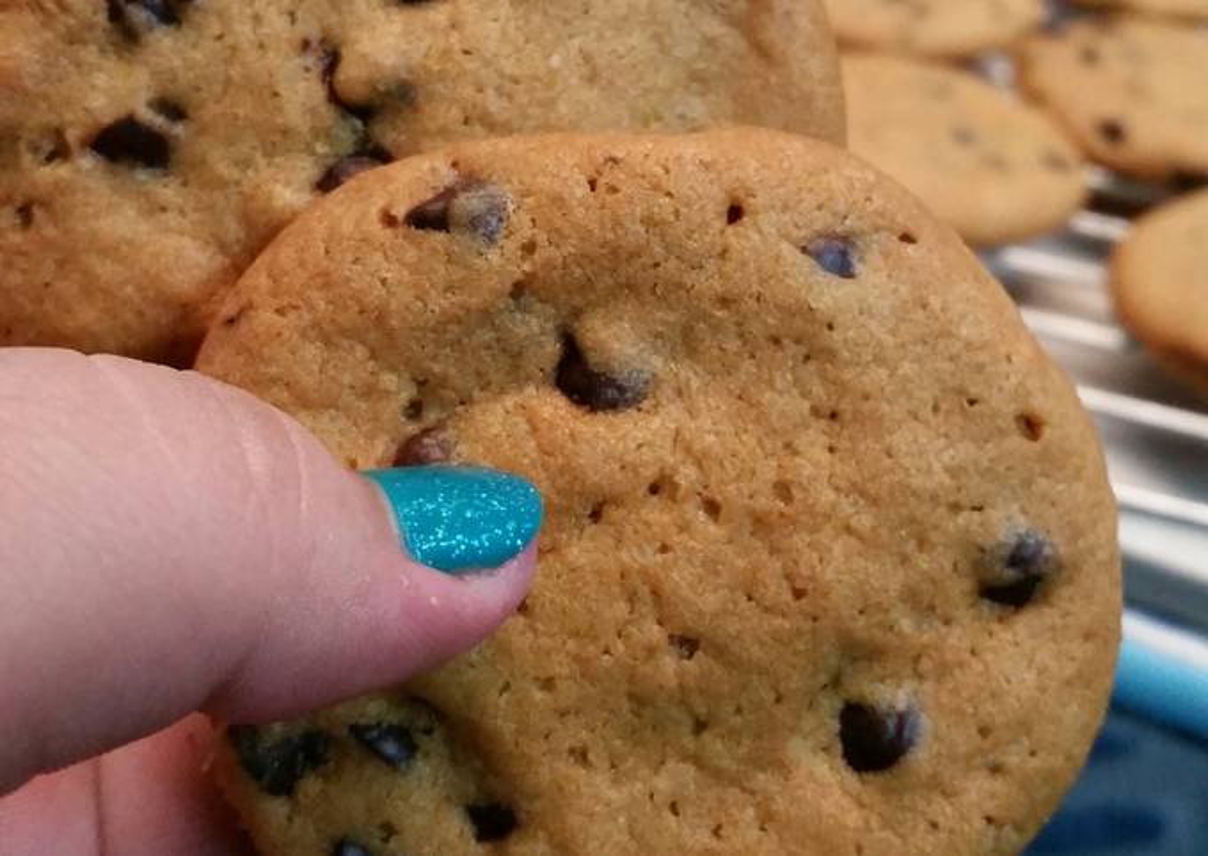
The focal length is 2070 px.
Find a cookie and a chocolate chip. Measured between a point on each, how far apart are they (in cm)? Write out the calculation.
Cookie: pixel (961, 148), depth: about 40.6 cm
Chocolate chip: pixel (278, 757), depth: about 20.3 cm
Offset across the image: about 13.5 cm
Depth offset = 40.6 - 20.3 = 20.3 cm
Straight-line distance = sqrt(offset across the image^2 + depth offset^2) = sqrt(13.5^2 + 20.3^2) = 24.4 cm
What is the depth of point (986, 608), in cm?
20.9
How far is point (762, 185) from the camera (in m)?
0.205
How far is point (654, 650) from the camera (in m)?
0.205
